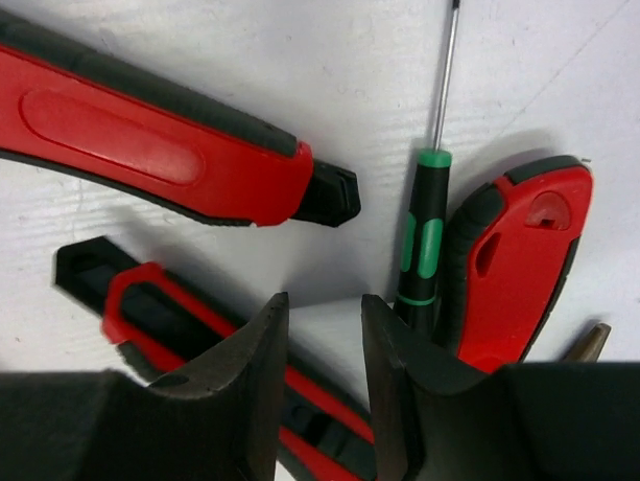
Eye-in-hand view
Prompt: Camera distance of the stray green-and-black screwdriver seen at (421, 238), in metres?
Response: Around 0.130 metres.

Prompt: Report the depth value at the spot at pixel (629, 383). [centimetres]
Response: Around 3.3 centimetres.

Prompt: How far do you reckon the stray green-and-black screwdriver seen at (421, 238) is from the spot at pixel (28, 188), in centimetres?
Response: Around 12.2 centimetres.

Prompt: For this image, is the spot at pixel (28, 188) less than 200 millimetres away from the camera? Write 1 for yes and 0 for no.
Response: 1

